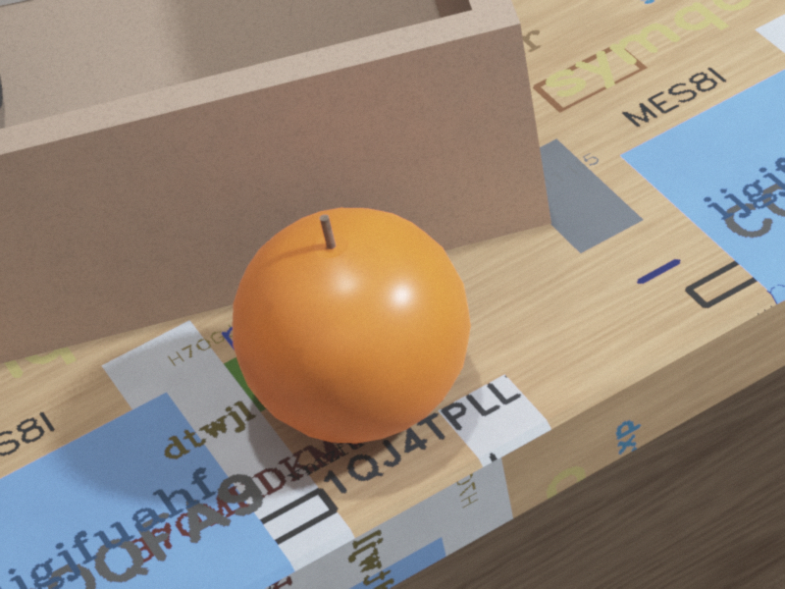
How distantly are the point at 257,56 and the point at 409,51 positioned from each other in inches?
5.42

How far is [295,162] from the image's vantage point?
2.051 feet

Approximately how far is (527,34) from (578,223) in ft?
0.304

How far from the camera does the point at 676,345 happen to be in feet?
2.023

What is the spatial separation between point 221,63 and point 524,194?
0.136 metres

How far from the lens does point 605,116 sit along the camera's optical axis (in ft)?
2.262

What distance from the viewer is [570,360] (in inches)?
24.37

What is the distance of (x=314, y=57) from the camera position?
61.2 cm

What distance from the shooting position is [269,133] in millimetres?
616

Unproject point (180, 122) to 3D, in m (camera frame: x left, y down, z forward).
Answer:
(0.058, -0.047, 0.608)

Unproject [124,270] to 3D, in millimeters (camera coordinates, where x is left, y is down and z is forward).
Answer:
(77, -7, 640)

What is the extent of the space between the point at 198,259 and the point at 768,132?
17.6 centimetres

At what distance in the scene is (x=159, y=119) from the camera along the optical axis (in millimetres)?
606

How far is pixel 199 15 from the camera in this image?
2.481ft

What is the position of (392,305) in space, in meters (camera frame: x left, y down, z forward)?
(0.000, 0.003, 0.572)

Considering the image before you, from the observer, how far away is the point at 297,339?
1.877 feet

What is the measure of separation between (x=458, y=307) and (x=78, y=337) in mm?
128

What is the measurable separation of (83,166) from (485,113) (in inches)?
4.43
